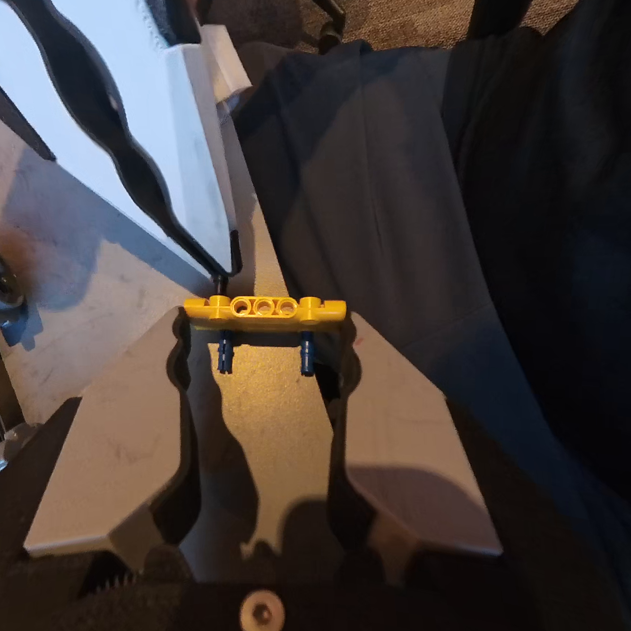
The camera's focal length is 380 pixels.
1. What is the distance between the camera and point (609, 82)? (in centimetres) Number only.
18.8
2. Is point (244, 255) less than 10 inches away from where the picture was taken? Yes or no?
yes
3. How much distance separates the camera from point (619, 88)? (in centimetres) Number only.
18.3
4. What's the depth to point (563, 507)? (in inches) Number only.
8.4
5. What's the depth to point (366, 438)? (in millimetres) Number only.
81
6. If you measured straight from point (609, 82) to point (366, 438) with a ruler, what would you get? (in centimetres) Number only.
19.6
